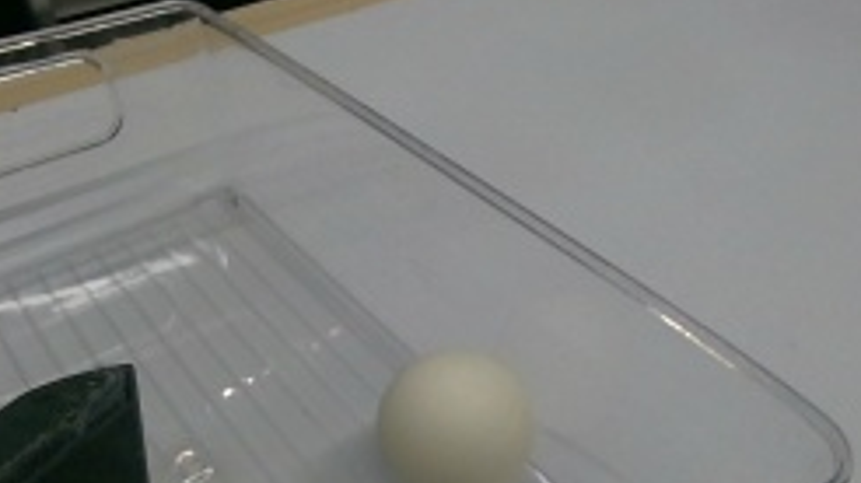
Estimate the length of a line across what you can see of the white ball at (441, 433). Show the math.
True size ~ 4.2 cm
Endpoints: (376, 447), (534, 415)
Size in pixels = sqrt((534 - 376)**2 + (447 - 415)**2) = 161 px
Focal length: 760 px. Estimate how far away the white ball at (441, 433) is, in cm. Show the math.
Distance = focal length * true size / size in pixels = 760 * 4.2 / 161 = 19.8 cm
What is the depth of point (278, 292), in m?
0.28
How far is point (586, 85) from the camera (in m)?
0.42
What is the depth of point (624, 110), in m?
0.40
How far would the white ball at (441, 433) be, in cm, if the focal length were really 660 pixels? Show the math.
Distance = focal length * true size / size in pixels = 660 * 4.2 / 161 = 17.2 cm
